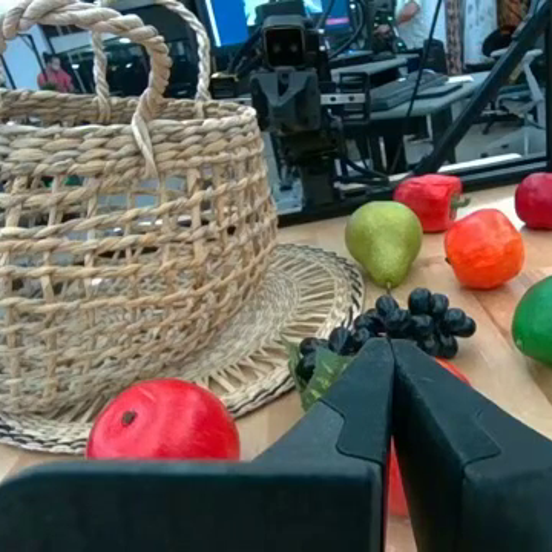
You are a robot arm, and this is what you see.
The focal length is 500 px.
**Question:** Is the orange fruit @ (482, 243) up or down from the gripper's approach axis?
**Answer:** Down.

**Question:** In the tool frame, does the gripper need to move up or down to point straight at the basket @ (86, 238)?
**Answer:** Down.

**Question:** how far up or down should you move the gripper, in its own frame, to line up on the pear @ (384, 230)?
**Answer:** 2.6 in down.

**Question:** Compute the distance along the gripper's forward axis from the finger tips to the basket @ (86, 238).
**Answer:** Around 8.7 in.

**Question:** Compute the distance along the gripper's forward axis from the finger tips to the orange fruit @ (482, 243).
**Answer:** Around 12.7 in.

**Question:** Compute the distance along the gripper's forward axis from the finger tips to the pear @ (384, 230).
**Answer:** Around 15.2 in.

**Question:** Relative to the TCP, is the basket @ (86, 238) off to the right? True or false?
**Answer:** False.

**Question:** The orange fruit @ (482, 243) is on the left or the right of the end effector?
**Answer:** Right.

